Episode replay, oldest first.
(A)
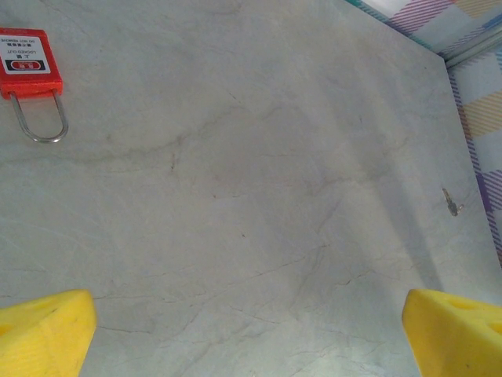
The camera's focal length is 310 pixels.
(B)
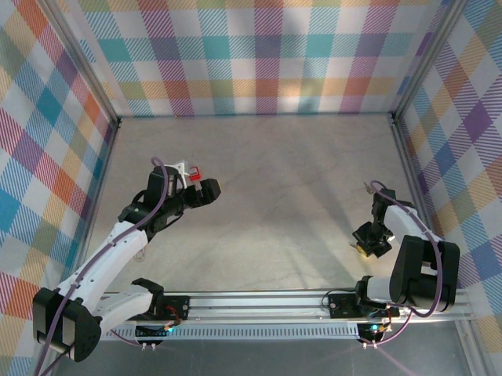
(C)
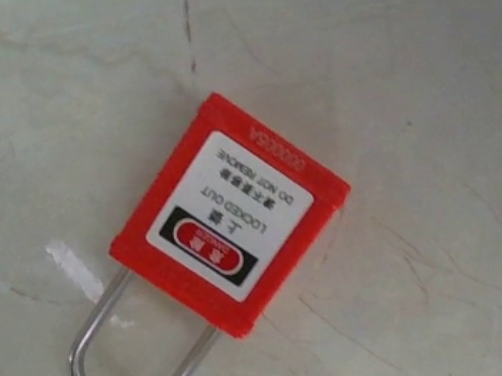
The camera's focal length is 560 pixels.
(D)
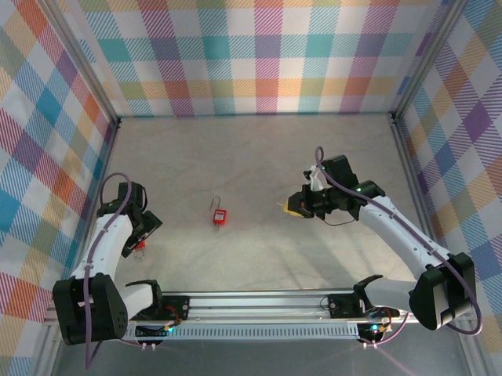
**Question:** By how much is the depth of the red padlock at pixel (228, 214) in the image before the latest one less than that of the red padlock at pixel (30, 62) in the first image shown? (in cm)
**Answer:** 9.5 cm

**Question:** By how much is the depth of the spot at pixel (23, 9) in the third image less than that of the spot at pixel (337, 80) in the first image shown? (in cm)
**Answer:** 31.5 cm

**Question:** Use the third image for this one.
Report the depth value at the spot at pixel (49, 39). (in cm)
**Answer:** ~14.4 cm

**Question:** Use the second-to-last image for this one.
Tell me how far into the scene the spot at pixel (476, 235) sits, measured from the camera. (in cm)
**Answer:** ~14.6 cm

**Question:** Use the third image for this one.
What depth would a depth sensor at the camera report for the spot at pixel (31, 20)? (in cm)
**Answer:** ~14.4 cm

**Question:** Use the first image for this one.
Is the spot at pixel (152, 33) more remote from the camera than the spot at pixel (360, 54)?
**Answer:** no

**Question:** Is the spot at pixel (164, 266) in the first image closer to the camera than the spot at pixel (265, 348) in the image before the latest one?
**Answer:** no

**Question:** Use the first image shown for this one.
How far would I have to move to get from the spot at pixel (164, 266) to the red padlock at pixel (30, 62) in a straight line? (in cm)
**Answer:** ~18.2 cm

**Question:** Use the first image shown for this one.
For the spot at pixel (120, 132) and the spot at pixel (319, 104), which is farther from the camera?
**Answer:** the spot at pixel (319, 104)

